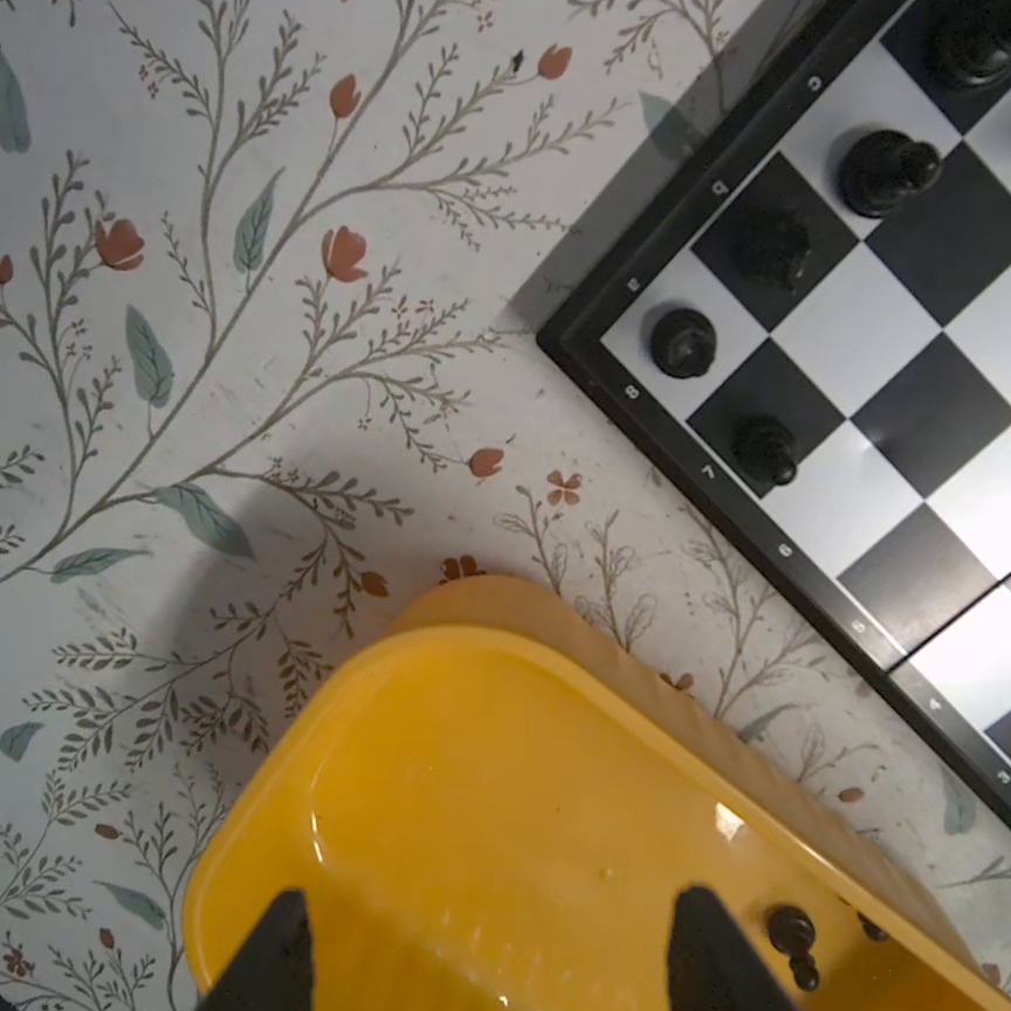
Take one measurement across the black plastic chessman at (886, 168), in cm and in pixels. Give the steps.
Real span ~ 2.4 cm
Edge pixels: (842, 200), (922, 143)
Span in pixels = sqrt((922 - 842)**2 + (200 - 143)**2) = 98 px
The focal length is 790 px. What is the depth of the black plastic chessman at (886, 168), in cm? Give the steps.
Depth = focal length * real span / span in pixels = 790 * 2.4 / 98 = 19.3 cm
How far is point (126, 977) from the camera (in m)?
0.334
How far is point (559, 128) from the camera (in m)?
0.227
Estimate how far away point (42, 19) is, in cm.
23.8
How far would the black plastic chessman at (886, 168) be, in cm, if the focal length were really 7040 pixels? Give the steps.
Depth = focal length * real span / span in pixels = 7040 * 2.4 / 98 = 172.4 cm
